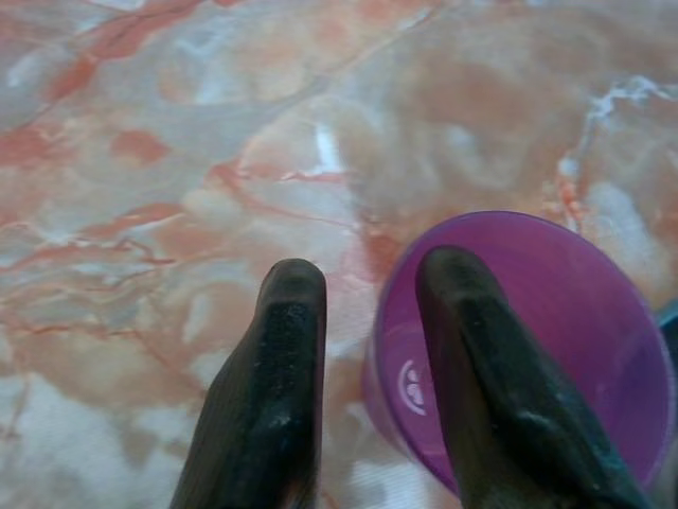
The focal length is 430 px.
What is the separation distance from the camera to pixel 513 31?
27.8 cm

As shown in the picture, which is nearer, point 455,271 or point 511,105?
point 455,271

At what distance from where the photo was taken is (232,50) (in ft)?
0.805

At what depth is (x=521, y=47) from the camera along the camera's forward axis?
27.3 cm

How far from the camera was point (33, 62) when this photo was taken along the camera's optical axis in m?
0.228

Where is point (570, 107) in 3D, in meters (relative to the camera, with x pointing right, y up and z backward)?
(0.136, 0.089, -0.256)

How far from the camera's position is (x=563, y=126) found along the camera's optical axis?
0.816 feet

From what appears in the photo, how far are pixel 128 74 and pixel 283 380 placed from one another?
0.759 feet

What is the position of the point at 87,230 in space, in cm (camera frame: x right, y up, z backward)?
(-11.4, 1.2, -19.3)

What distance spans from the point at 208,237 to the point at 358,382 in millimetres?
93

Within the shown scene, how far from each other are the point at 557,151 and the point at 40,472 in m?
0.279

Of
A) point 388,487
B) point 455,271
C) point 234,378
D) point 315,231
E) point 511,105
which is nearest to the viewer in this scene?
point 234,378

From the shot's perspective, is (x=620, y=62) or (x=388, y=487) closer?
(x=388, y=487)

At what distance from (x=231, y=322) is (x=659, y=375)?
0.147m

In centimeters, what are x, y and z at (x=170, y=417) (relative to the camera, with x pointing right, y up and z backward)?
(-6.6, -6.2, -16.6)

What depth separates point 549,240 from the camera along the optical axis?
0.123 meters

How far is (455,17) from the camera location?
0.277m

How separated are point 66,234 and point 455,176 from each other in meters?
0.188

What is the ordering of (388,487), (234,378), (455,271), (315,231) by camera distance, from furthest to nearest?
1. (315,231)
2. (388,487)
3. (455,271)
4. (234,378)

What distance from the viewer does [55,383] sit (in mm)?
167

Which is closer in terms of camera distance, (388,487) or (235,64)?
(388,487)

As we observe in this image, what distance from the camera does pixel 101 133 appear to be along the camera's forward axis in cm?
21.5

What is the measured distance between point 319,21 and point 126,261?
0.182 m
